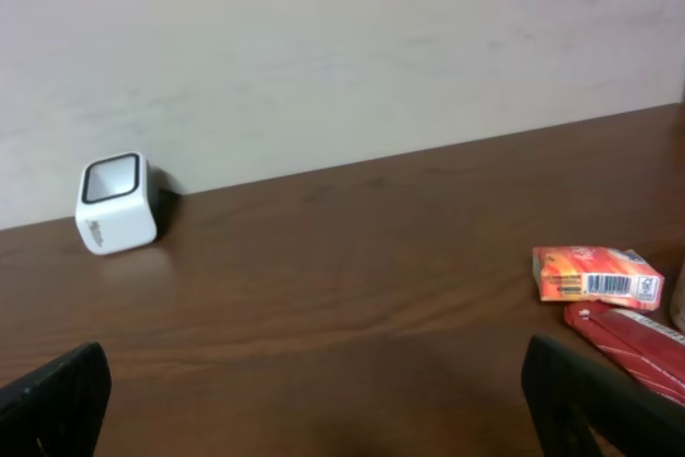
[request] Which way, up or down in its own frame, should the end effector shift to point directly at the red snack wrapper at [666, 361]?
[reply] Down
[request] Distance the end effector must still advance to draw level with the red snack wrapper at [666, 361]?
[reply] 11.4 cm
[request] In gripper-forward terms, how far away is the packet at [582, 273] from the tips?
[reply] 17.8 cm
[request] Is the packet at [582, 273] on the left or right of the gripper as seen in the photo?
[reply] Right
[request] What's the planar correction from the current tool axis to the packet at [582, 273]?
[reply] 19.2 cm to the right / 7.9 cm down
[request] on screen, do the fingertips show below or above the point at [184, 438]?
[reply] Above
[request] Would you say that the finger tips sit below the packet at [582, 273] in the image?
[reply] Yes
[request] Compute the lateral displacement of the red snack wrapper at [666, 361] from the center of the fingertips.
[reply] 20.8 cm to the right
